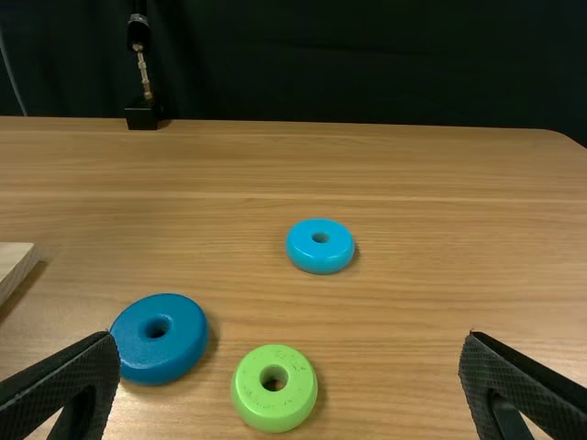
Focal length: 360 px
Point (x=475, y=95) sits 0.654 m from the camera.
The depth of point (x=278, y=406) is 0.203 m.
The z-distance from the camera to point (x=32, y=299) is 0.287 m.
